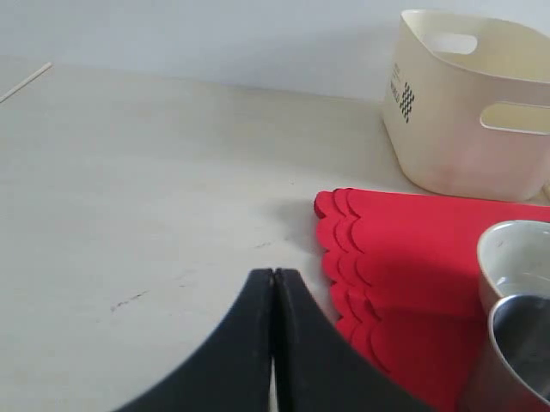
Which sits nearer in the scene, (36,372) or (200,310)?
(36,372)

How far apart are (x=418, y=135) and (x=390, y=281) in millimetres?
183

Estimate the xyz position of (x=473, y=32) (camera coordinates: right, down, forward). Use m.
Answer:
(0.274, -0.213, 0.587)

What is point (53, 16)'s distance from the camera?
0.627 metres

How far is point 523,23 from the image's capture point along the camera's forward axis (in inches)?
23.39

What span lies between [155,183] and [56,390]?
0.221m

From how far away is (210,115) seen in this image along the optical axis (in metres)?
0.579

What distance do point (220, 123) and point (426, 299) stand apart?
34.4 cm

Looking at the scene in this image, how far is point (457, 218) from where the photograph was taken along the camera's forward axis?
1.362ft

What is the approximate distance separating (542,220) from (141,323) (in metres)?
0.384

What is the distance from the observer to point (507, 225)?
0.346 m

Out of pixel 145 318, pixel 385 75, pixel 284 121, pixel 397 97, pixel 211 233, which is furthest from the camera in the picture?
pixel 385 75

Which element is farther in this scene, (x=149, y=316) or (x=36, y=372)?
(x=149, y=316)

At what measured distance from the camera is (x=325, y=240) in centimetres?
38.1

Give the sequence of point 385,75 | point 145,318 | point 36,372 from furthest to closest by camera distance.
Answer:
point 385,75 > point 145,318 > point 36,372

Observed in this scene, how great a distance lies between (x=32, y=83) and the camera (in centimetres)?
60.6

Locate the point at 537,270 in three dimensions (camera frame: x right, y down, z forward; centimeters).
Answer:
(22.0, 7.0, 35.5)

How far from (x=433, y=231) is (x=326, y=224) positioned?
10.1 centimetres

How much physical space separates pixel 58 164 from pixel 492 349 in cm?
42.9

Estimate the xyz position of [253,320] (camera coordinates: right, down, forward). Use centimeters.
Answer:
(-0.4, 2.7, 8.7)

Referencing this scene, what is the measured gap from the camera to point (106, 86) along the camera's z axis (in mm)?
622

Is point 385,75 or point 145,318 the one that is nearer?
point 145,318

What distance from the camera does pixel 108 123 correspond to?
1.761 ft
